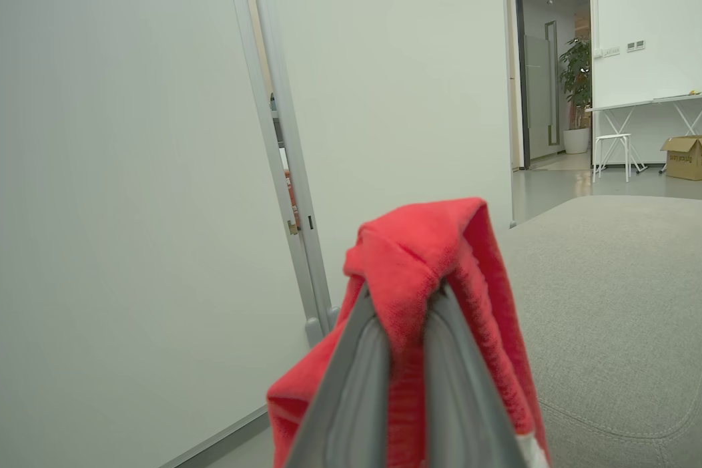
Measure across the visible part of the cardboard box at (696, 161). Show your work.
True size ≈ 37.6 cm
Endpoints: (695, 135), (697, 180)
Size in pixels = √((697 - 695)² + (180 - 135)²) = 45 px
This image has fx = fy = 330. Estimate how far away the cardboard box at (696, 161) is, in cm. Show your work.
Distance from the camera = focal length × true size / size in pixels = 330 × 37.6 / 45 = 275.7 cm
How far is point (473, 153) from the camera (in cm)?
121.3
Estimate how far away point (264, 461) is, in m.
0.709
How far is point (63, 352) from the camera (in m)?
0.532
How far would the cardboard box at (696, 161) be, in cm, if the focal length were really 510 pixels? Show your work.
Distance from the camera = focal length × true size / size in pixels = 510 × 37.6 / 45 = 426.1 cm
